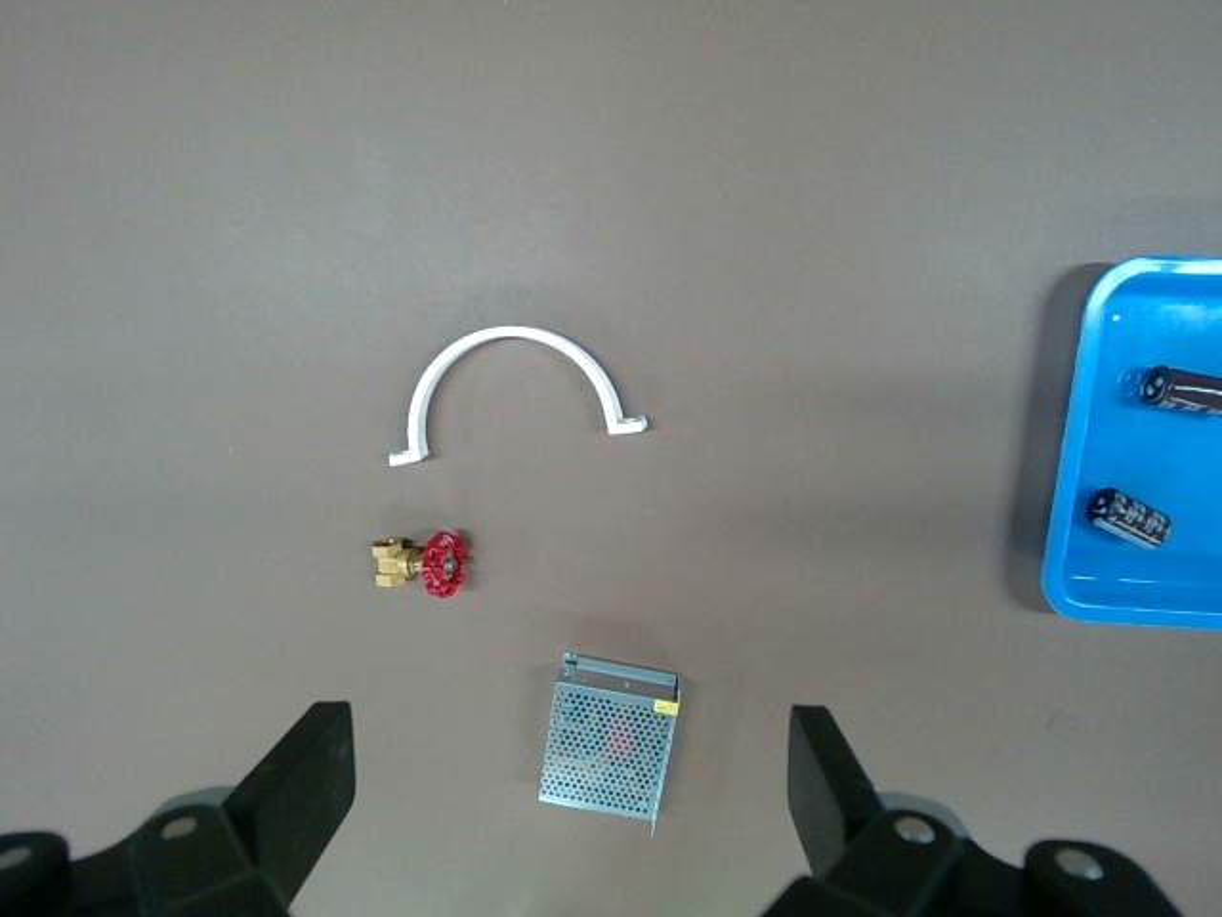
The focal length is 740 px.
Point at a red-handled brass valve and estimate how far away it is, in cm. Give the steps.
Pixel: (440, 562)
Endpoints: (377, 564), (466, 564)
Apparent size = 466 - 377 = 89 px
Physical size ~ 7.2 cm
Distance = focal length * physical size / apparent size = 740 * 7.2 / 89 = 59.9 cm
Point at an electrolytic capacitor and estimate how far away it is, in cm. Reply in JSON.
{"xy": [1114, 511], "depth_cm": 53.3}
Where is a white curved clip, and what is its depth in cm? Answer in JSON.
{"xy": [621, 425], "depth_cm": 55.1}
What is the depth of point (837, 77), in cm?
51.4
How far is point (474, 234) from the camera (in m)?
0.554
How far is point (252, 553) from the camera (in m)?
0.620
